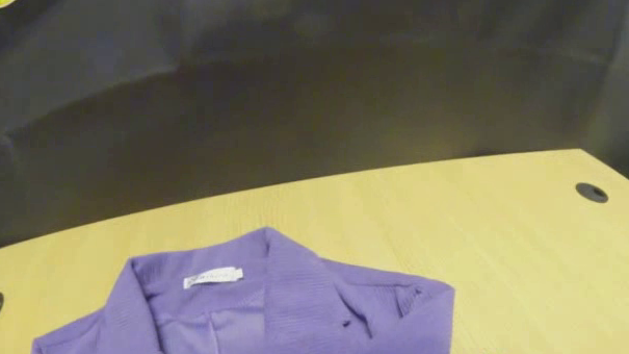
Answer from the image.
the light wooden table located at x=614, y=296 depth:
183 mm.
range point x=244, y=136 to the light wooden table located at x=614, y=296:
426 mm.
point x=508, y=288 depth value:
219 mm.
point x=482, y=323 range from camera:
196 mm.
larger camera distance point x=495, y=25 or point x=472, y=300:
Point x=495, y=25.
